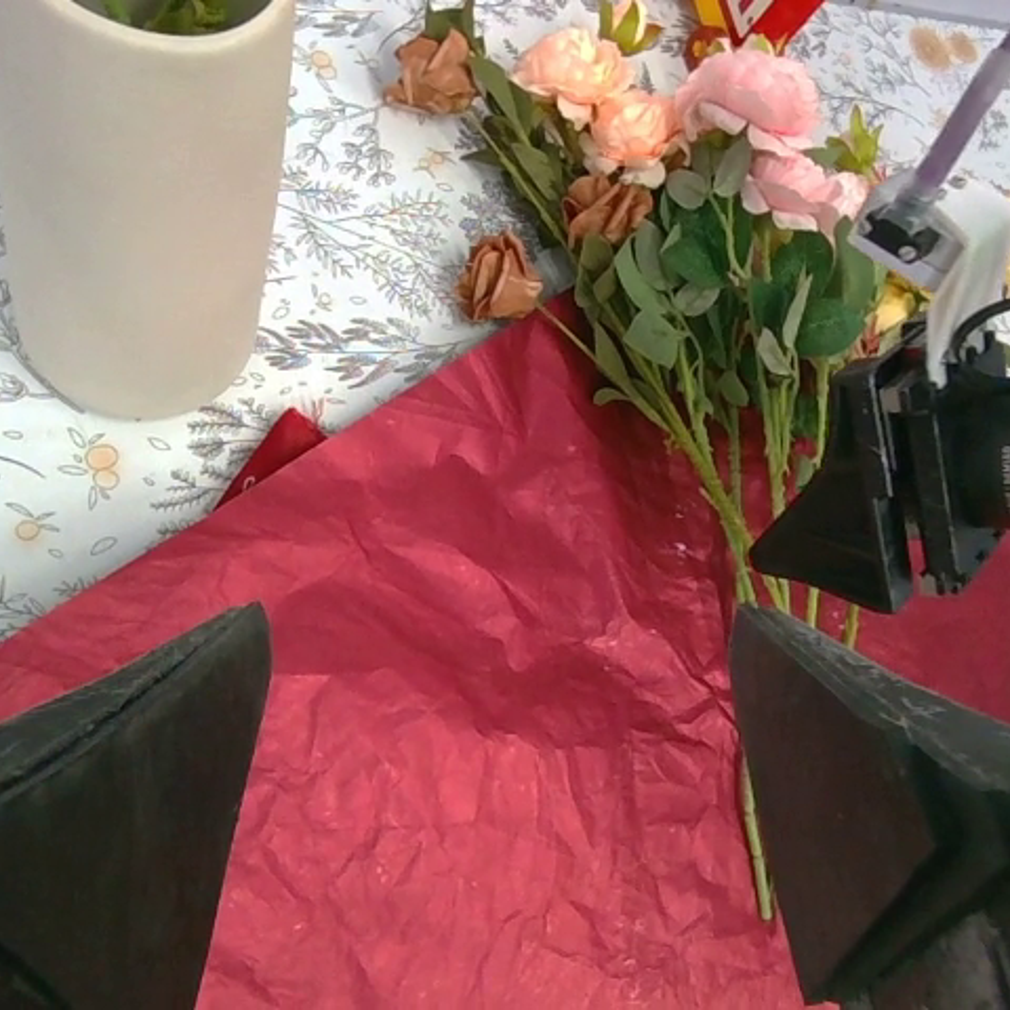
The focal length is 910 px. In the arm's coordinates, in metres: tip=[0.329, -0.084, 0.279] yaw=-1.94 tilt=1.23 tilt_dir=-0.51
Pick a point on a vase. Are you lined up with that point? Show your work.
Vase: pixel (139, 213)
Spot straight below the gripper: (275, 746)
Offset right in the picture ≈ -0.073 m
Offset up in the picture ≈ 0.138 m
Picture right, in the arm's axes = (cos(yaw), sin(yaw)) = (cos(-1.94), sin(-1.94)) = (-0.361, -0.933)
Picture up, in the arm's axes = (-sin(yaw), cos(yaw)) = (0.933, -0.361)
Move = offset right × picture right + offset up × picture up = -0.073 × (-0.361, -0.933) + 0.138 × (0.933, -0.361) = (0.155, 0.018) m
New position = tip + move = (0.329, -0.084) + (0.155, 0.018) = (0.484, -0.066) m
Length of the move = √(0.155² + 0.018²) = 0.156 m
Lined up (within 0.02 m)? 0.156 ≥ 0.02, so no
